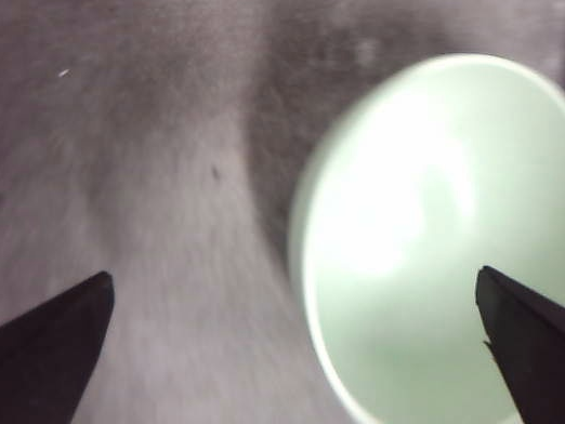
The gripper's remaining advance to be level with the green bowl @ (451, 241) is 88 millimetres.
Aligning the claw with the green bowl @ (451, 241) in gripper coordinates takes 68 millimetres to the right and 38 millimetres down.
